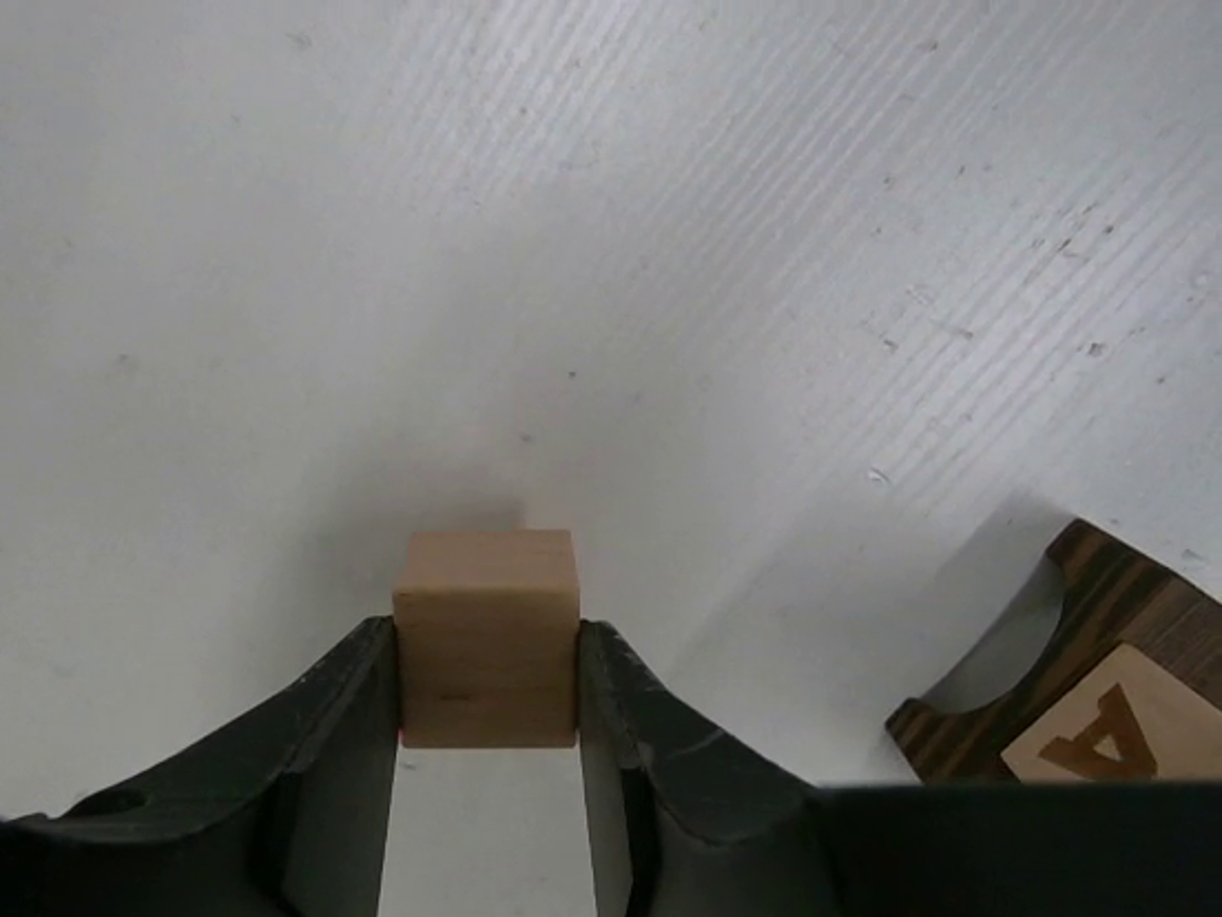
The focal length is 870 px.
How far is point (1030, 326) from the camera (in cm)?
15.9
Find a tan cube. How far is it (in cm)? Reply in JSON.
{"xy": [485, 599], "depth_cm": 13.9}
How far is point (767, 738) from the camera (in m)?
0.19
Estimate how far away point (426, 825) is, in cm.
20.3
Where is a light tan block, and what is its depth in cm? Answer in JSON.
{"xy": [1130, 720], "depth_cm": 14.0}
